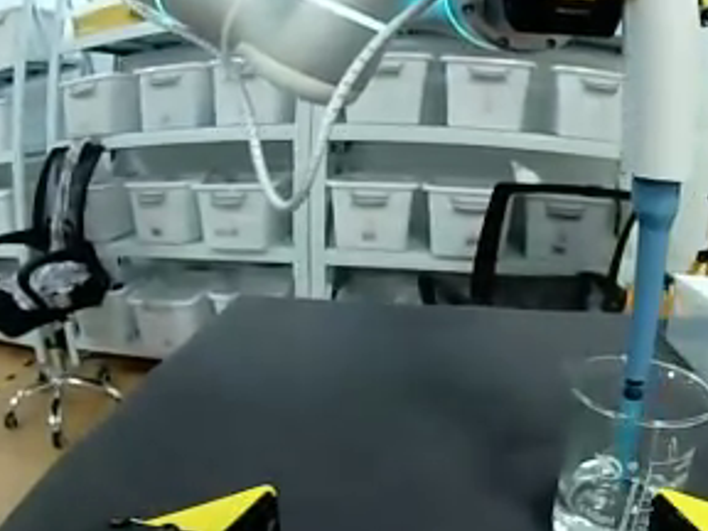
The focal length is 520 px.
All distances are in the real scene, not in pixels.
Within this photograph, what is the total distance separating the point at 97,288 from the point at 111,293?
1.213 feet

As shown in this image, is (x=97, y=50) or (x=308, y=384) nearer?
(x=308, y=384)

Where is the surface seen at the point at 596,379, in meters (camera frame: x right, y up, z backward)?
(0.103, -0.049, -0.202)

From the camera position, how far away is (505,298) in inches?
52.41

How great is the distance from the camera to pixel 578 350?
41.5 cm

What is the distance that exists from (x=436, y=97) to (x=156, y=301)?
125.3 centimetres

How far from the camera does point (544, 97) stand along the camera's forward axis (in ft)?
5.314

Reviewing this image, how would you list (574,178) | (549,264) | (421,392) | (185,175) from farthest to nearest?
(185,175) > (574,178) > (549,264) > (421,392)

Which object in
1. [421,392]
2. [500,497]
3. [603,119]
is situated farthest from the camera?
[603,119]

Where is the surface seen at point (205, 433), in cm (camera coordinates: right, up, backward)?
(-9.7, -10.2, -30.6)

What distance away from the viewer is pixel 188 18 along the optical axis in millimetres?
441

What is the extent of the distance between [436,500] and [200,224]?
5.785 ft

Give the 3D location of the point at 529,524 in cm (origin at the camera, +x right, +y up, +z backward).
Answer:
(8.0, -12.4, -21.5)

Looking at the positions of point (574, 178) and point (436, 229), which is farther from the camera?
point (574, 178)

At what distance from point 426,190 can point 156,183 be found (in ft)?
3.201

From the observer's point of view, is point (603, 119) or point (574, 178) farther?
point (574, 178)

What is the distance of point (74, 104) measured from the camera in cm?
178.0

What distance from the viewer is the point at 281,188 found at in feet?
5.850

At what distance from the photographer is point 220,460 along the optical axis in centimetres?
27.8

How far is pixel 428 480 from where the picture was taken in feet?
0.840

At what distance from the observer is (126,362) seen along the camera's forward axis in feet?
6.990

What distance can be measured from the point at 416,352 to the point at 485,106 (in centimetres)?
131.7

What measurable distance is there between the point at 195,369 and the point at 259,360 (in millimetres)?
53
